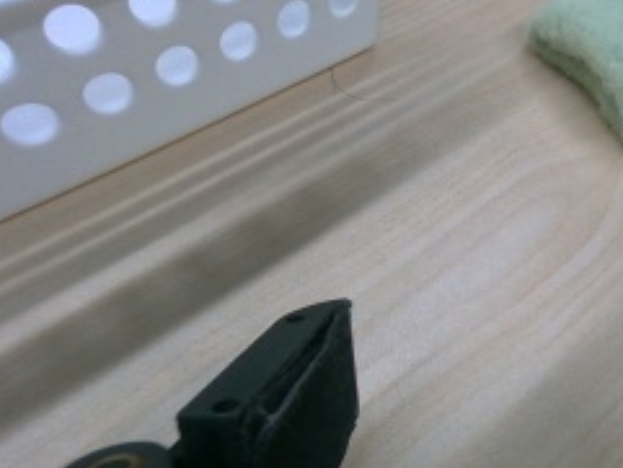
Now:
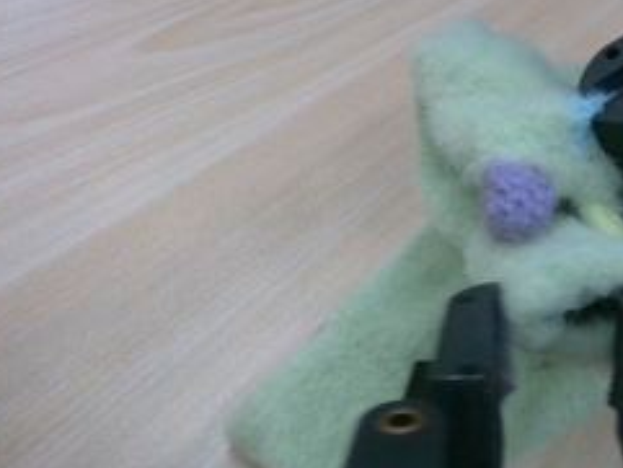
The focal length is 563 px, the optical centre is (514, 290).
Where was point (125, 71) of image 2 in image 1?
out of view
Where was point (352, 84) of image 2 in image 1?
out of view
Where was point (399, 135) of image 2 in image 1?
out of view
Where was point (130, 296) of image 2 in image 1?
out of view
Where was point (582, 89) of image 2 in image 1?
moved
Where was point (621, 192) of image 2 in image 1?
moved
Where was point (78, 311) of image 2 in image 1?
out of view
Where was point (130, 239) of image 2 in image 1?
out of view
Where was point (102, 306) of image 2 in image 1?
out of view
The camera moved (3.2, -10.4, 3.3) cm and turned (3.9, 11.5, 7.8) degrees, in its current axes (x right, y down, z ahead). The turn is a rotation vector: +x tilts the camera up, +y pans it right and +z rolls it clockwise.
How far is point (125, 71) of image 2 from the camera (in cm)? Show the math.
Same point in image 1: out of view, so can't triangulate
Depth: about 21.3 cm
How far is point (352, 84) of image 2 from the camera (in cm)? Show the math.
Same point in image 1: out of view, so can't triangulate
Depth: about 24.8 cm
